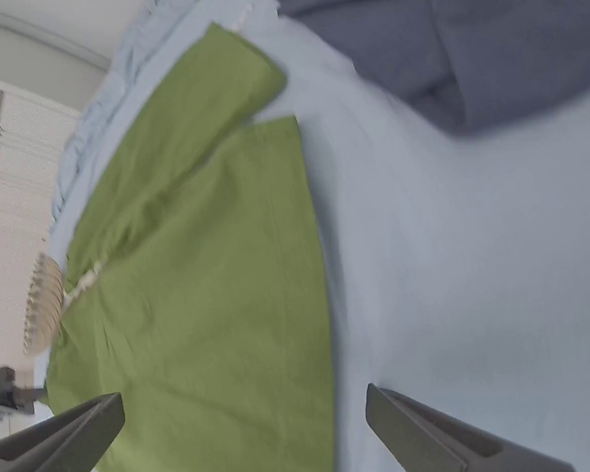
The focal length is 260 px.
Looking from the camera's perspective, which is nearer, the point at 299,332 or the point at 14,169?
the point at 299,332

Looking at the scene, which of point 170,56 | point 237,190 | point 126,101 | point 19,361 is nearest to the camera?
point 237,190

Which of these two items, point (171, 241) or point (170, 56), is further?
point (170, 56)

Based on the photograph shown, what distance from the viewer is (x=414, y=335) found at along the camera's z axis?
3.72 inches

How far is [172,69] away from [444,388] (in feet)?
1.53

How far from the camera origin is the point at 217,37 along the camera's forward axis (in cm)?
28.1

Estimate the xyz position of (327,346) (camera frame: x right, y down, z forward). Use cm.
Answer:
(1.5, 4.6, 10.7)

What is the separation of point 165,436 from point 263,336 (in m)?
0.11

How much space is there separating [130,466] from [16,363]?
3575mm

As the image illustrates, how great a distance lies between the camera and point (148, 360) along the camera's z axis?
0.18m

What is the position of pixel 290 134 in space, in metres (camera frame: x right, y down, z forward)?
(-0.001, -0.056, 0.145)

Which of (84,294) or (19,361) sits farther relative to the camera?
(19,361)

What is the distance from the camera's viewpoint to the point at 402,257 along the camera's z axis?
4.19 inches

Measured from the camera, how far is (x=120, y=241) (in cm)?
24.0

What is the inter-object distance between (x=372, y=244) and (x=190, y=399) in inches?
5.31

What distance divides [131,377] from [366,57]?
0.30m

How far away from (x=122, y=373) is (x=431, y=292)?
26.0cm

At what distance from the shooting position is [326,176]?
14.0 cm

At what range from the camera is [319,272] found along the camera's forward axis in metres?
0.12

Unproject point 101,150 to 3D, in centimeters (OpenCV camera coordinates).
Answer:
(-49.2, -24.1, 56.3)

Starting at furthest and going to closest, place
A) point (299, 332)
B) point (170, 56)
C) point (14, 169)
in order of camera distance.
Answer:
point (14, 169)
point (170, 56)
point (299, 332)

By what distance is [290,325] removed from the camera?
118mm

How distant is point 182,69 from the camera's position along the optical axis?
0.32 metres
